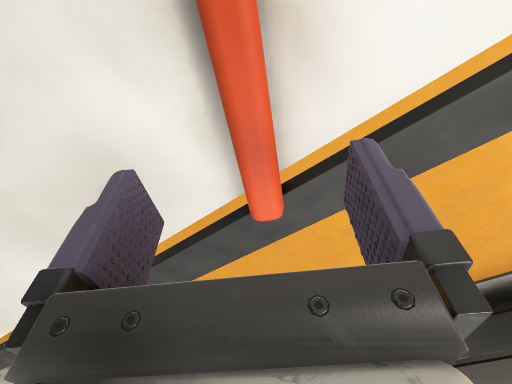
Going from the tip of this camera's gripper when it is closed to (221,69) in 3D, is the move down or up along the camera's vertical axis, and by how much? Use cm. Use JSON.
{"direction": "up", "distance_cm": 6.4}

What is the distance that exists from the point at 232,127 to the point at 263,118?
0.021 metres

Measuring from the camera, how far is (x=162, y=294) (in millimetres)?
67

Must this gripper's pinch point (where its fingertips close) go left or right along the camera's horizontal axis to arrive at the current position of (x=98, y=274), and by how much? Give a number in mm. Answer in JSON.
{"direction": "left", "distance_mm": 48}

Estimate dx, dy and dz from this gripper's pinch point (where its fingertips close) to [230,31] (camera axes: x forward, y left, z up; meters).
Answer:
(0.003, 0.008, 0.076)

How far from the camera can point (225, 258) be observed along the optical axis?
28.9 cm

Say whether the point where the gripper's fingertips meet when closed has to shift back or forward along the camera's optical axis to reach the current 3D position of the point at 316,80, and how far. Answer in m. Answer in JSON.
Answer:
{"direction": "forward", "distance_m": 0.045}

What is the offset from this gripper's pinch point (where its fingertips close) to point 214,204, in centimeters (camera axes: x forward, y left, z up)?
(12.2, 3.4, -1.4)

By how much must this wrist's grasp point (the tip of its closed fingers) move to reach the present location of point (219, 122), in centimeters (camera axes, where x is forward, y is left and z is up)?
(6.5, 2.1, 4.7)

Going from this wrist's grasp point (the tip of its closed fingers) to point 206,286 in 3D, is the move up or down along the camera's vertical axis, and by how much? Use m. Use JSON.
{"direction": "down", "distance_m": 0.026}

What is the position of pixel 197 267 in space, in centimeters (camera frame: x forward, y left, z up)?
(30.0, 6.4, -8.3)

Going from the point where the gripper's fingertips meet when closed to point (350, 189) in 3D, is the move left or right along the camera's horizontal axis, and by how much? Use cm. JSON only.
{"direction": "right", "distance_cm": 4.8}

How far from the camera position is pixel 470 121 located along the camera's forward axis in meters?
0.181

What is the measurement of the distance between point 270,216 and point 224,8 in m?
0.149

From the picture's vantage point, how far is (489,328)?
76.28 inches

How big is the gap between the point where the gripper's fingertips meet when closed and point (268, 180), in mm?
72

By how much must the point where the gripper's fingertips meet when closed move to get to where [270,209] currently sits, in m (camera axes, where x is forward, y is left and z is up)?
(0.092, -0.017, -0.017)

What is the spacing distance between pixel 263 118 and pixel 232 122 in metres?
0.019

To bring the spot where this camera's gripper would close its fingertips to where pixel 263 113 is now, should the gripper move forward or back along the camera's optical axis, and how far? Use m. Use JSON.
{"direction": "forward", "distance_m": 0.035}

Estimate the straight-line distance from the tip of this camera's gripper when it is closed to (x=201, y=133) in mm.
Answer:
89
